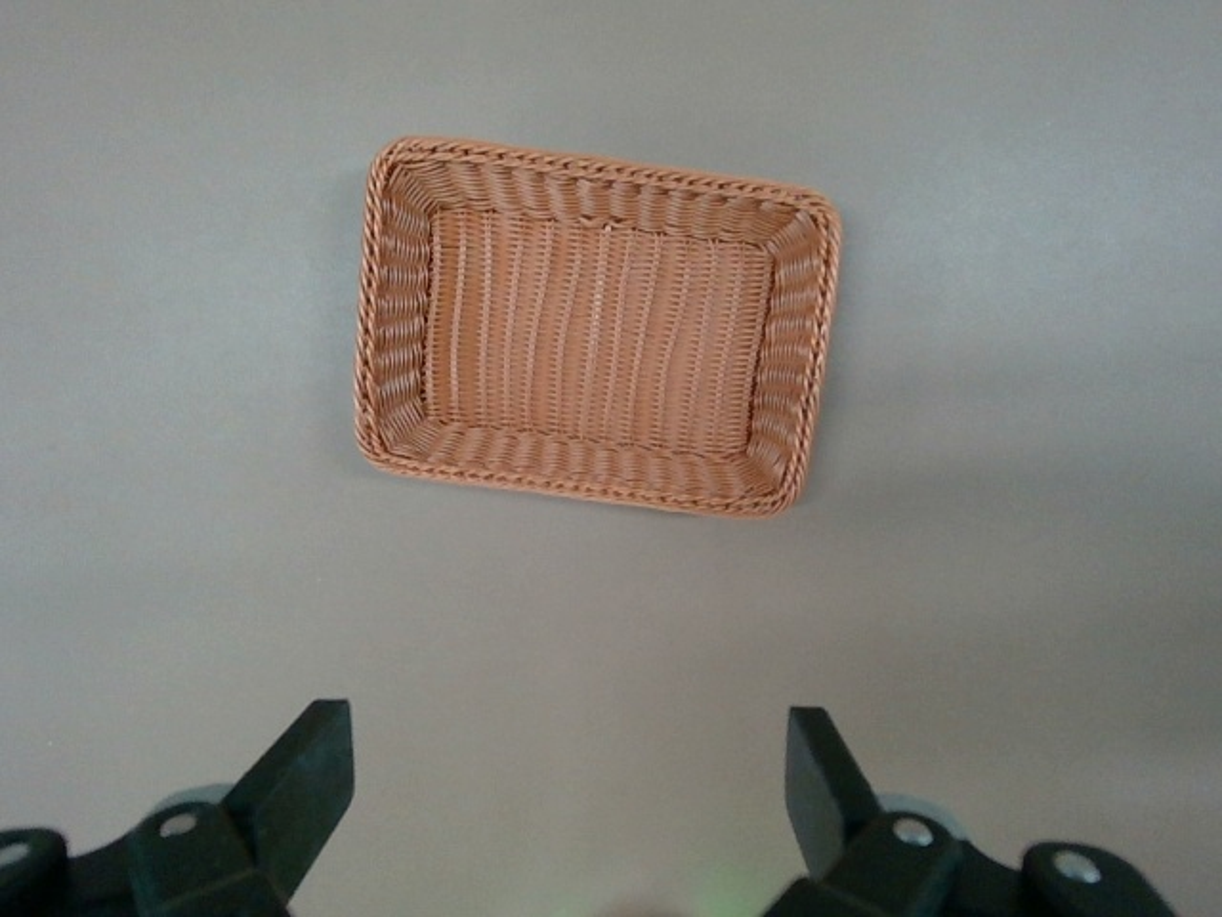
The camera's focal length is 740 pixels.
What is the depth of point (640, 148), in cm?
58.0
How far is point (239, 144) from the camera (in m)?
0.579
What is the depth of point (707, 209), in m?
0.553
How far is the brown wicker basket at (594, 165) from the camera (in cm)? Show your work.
Actual size: about 34.5 cm
Edge pixels: (359, 297), (825, 359)
Size in the image = sqrt((825 - 359)^2 + (359 - 297)^2) = 470 px
Depth = focal length * actual size / size in the image = 740 * 34.5 / 470 = 54.3 cm
